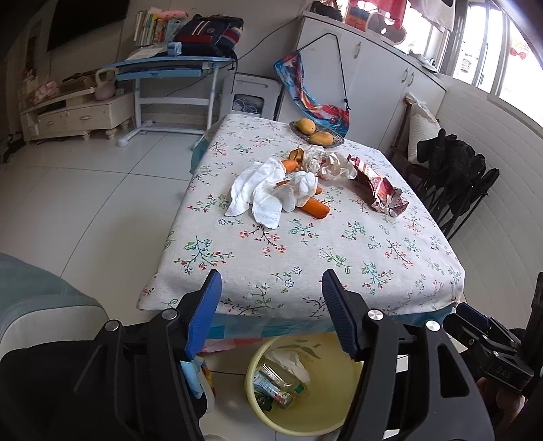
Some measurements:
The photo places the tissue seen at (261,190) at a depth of 27 centimeters.
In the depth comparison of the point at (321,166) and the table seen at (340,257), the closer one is the table seen at (340,257).
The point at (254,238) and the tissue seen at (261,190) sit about 7 centimeters from each other.
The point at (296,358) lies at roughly 42 centimeters from the camera.
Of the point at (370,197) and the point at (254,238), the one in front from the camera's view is the point at (254,238).
